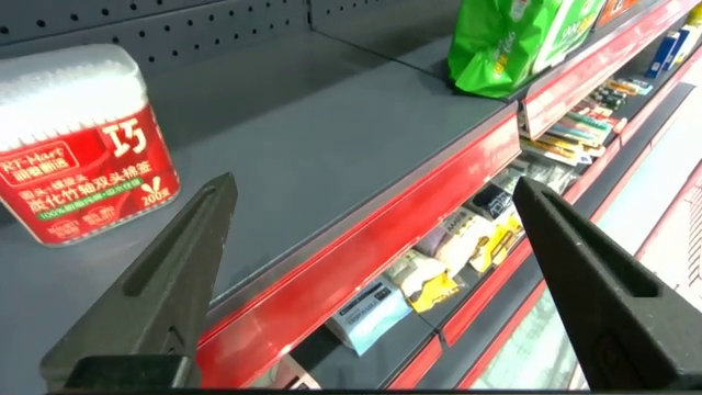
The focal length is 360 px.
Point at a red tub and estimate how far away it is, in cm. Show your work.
Location: (81, 143)
Opposite edges: (41, 54), (104, 230)
Span in pixels = √((104 − 41)² + (230 − 54)²) = 187 px
Actual span ≈ 10.5 cm
Distance from the camera = focal length × actual span ÷ span in pixels = 360 × 10.5 ÷ 187 = 20.2 cm
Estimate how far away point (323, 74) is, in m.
0.381
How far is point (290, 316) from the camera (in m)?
0.205
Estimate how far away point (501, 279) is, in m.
0.710
